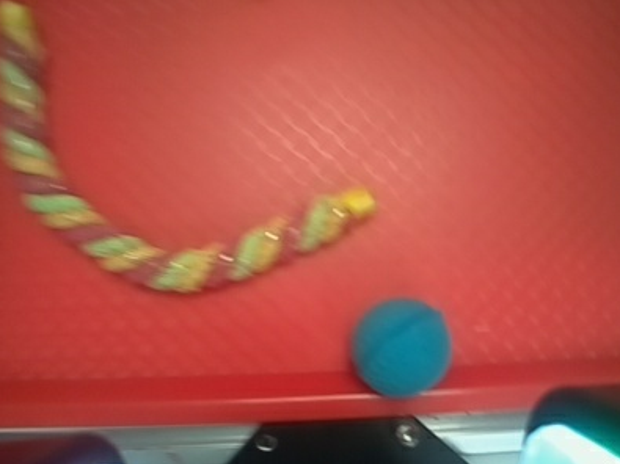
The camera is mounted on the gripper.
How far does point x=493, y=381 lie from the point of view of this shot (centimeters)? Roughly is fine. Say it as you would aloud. Twenty-one centimetres
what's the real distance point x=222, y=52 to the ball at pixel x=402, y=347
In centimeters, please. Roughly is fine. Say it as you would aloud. Fifteen centimetres
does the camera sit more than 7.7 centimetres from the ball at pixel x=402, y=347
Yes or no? Yes
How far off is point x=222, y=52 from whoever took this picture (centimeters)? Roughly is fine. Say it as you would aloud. Twenty-four centimetres
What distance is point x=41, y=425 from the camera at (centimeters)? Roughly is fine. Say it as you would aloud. Twenty-one centimetres
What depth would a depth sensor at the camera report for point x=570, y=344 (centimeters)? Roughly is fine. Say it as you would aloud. Twenty-two centimetres
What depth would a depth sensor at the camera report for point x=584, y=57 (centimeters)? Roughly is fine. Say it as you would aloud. Twenty-four centimetres
